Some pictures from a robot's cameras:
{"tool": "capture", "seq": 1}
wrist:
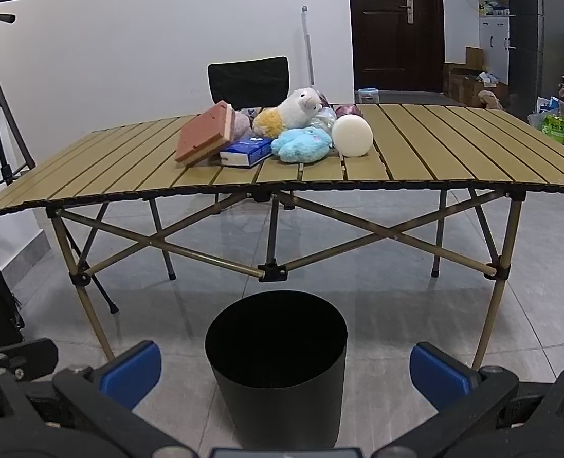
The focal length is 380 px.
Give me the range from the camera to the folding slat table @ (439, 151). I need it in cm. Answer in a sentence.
The distance between the lens and the folding slat table @ (439, 151) is 57.5 cm.
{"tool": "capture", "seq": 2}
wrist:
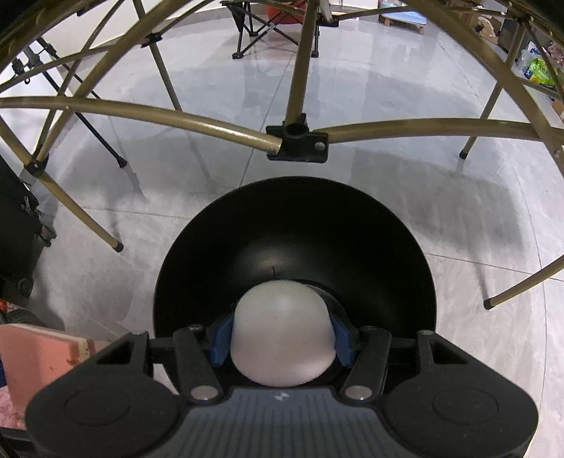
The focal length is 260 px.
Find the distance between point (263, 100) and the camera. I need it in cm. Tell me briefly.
The distance from the camera to point (263, 100) is 70.2 cm.
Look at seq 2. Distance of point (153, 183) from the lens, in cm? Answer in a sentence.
Relative to the camera, point (153, 183) sits at a depth of 59.3 cm.
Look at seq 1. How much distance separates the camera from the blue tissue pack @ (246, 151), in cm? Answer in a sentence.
The blue tissue pack @ (246, 151) is at a depth of 55.1 cm.
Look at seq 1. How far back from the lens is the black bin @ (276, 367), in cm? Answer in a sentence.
The estimated depth of the black bin @ (276, 367) from the camera is 72.6 cm.
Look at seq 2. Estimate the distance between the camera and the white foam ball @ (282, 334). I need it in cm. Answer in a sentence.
From where the picture was taken, the white foam ball @ (282, 334) is about 11.5 cm away.
